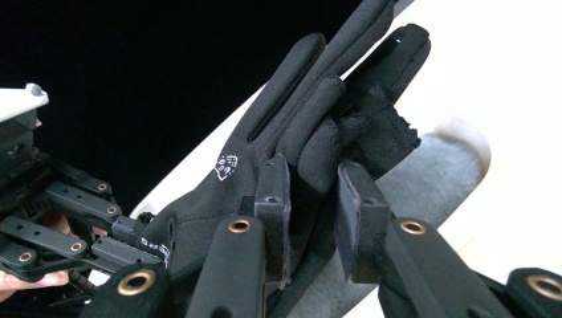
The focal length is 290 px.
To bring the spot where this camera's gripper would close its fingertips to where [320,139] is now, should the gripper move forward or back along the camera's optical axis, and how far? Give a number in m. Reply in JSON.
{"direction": "back", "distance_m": 0.021}

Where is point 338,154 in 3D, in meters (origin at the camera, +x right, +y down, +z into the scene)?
(0.019, -0.001, 0.092)

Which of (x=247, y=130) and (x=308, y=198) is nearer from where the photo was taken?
(x=308, y=198)

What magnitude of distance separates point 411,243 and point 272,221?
0.107ft

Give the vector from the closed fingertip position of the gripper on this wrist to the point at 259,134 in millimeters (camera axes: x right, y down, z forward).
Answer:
(-18, -17, 10)

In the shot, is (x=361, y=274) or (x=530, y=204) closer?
(x=361, y=274)

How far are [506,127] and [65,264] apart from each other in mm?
331

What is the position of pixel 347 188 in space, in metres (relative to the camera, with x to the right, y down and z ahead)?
(0.019, 0.008, 0.081)

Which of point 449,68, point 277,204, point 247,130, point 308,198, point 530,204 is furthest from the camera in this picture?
point 449,68

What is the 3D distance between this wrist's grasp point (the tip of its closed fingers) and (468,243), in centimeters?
17.1

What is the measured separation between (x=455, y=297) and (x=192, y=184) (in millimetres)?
274

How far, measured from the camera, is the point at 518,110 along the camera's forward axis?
240mm

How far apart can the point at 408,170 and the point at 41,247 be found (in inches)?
8.82

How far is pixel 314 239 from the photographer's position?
0.332 ft

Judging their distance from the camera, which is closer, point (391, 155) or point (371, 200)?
point (371, 200)

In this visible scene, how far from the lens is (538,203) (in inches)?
7.94

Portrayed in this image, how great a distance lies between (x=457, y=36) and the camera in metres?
0.313

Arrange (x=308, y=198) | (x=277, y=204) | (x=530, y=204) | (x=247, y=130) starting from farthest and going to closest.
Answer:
(x=530, y=204) → (x=247, y=130) → (x=308, y=198) → (x=277, y=204)

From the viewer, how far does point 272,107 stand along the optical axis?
4.57 inches

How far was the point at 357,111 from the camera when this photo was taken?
0.099 metres

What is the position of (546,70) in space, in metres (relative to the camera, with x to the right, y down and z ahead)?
(0.228, -0.076, 0.246)

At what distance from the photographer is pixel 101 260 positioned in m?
0.166

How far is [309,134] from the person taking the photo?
95 mm

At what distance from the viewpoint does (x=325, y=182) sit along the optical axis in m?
0.092

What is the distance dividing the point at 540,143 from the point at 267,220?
252mm

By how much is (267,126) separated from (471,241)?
0.188 meters

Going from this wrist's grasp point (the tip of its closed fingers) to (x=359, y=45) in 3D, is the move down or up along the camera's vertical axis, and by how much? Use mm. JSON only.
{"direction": "up", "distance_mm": 43}
